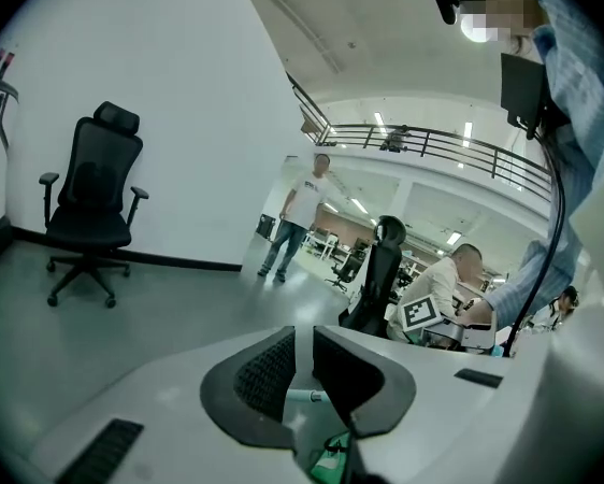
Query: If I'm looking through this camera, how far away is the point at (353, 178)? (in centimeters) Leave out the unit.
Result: 367.6
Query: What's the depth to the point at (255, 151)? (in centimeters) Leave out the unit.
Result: 149.6
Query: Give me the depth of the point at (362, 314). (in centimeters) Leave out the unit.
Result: 91.0
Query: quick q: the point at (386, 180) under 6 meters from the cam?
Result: yes
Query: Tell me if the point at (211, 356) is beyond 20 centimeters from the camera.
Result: no
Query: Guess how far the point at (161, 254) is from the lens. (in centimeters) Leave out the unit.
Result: 124.5
